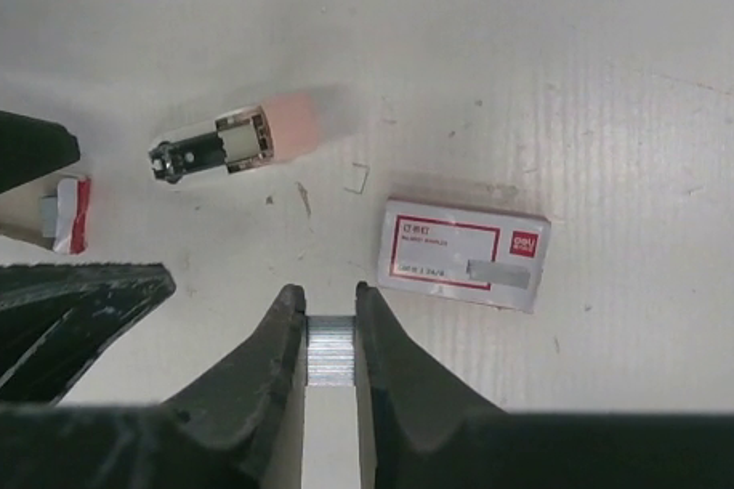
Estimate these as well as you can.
### Okay, and how long is the box at (462,254) (centimeters)? Tell me briefly.
Taking its longest dimension, the box at (462,254) measures about 6.6 centimetres.

### Width of the box at (462,254) please. I need it in centimeters. Tell me briefly.
The box at (462,254) has a width of 3.9 centimetres.

### Find the depth of the box at (462,254). I need it in centimeters. Tell me briefly.
The distance from the camera to the box at (462,254) is 25.9 centimetres.

